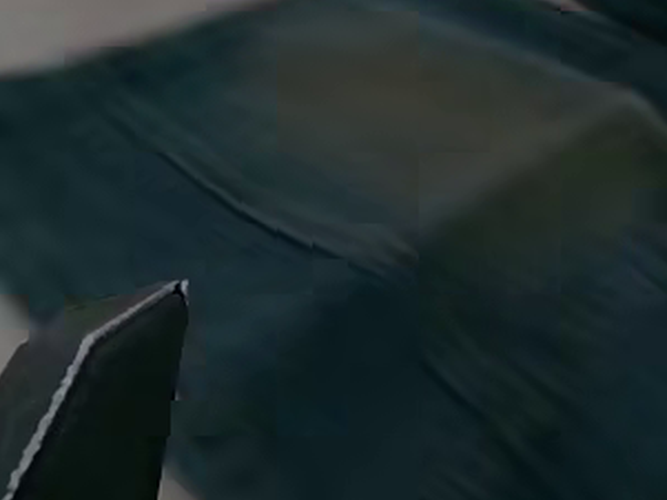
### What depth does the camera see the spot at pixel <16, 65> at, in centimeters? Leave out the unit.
34.7

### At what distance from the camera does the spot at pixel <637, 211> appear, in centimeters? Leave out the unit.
25.1

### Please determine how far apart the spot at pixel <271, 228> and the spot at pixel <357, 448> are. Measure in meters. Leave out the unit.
0.084

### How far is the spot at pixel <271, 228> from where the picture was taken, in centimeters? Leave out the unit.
25.4

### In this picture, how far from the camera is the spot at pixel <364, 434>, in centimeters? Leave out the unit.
19.3

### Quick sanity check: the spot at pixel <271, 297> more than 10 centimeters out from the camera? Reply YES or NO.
YES

